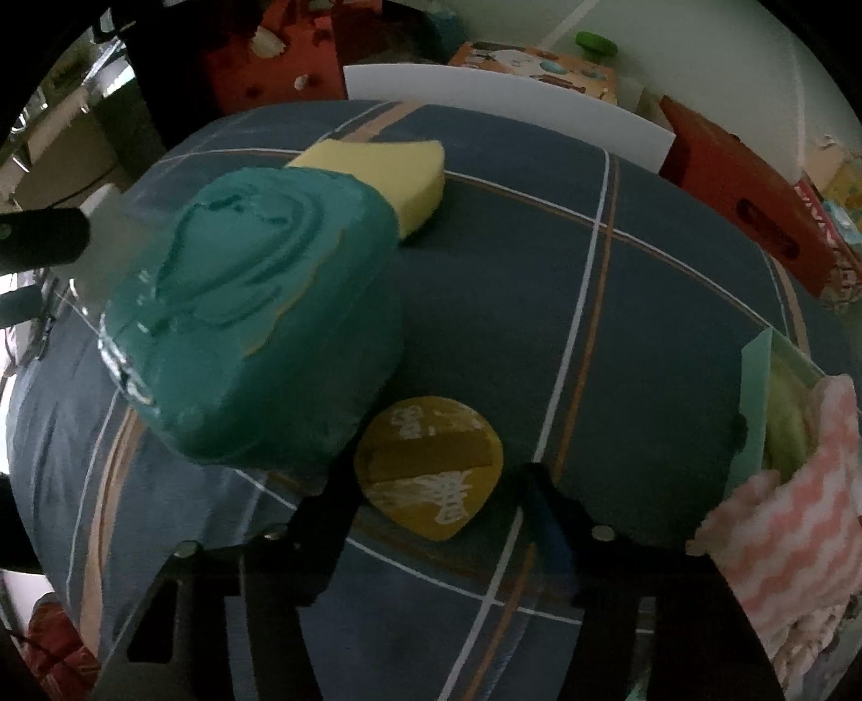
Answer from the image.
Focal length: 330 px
After turning the picture upside down, would the round yellow packet near (x=431, y=464) end up nearer the top edge than the yellow sponge? yes
Taking image rows numbered from the bottom, is the row of the teal wipes pack minus the row of the round yellow packet near (x=431, y=464) positive or negative? positive
If you walked around to the far side and faced the camera, would the teal wipes pack be on your left or right relative to the round yellow packet near (x=431, y=464)? right
If a robot cleared objects in order of distance from the camera, farthest first, would the teal wipes pack be cleared before the round yellow packet near (x=431, y=464)? no
Keeping the round yellow packet near (x=431, y=464) visible while masking the teal wipes pack, from which side of the image should a card slide in: left or right? left
If the two objects were slid sideways until they lined up along the camera's line of sight, which would be blocked from view, the teal wipes pack or the round yellow packet near (x=431, y=464)? the round yellow packet
